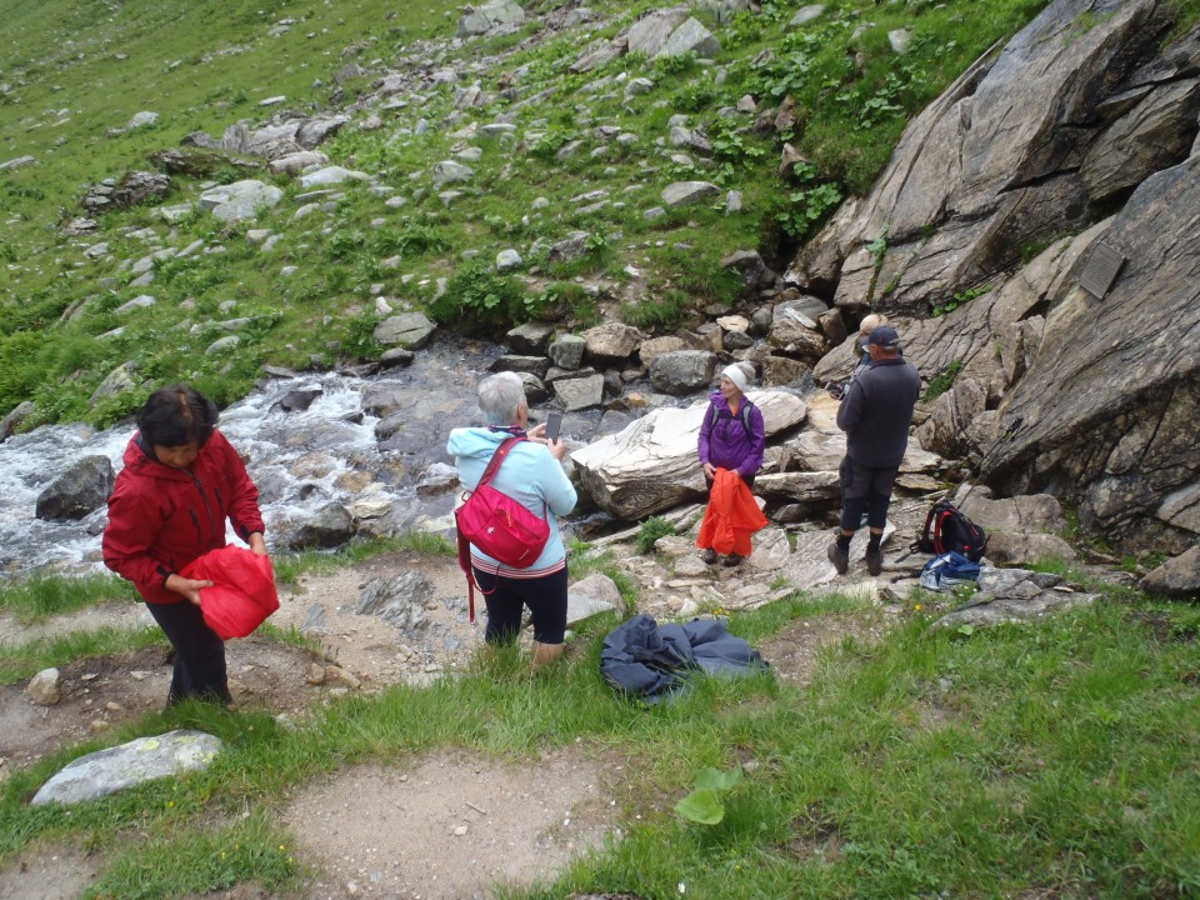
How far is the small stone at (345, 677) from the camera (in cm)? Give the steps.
Edge pixels: (324, 667), (360, 685)
Physical span: about 38.4 cm
Span in pixels = sqrt((360 - 324)^2 + (685 - 667)^2) = 40 px
Focal length: about 730 px
Distance = focal length * physical span / span in pixels = 730 * 38.4 / 40 = 700.8 cm
